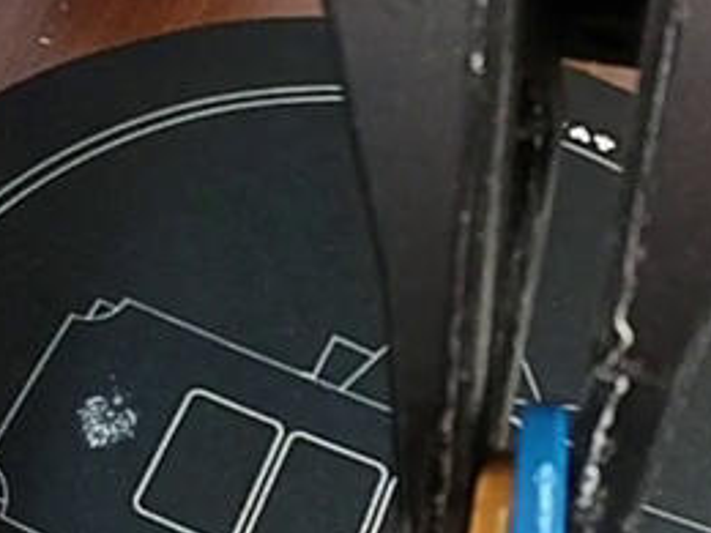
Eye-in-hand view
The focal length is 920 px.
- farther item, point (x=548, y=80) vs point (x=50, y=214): Point (x=50, y=214)
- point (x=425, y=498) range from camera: 3.5 inches
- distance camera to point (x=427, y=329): 3.3 inches
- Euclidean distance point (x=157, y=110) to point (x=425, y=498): 11.7 inches
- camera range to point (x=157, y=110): 14.2 inches
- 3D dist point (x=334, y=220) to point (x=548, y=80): 8.9 inches
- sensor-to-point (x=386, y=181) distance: 3.3 inches
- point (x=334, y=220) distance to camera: 13.5 inches
